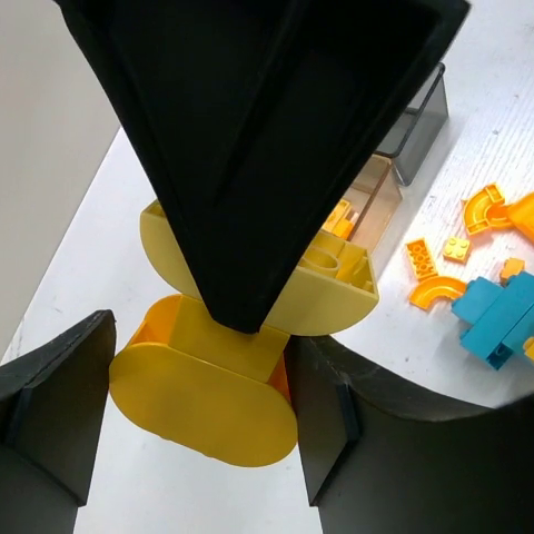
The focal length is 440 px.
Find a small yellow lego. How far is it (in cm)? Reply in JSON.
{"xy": [514, 266], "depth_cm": 30.2}
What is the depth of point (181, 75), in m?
0.082
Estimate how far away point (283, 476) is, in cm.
37.0
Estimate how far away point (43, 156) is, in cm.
55.7
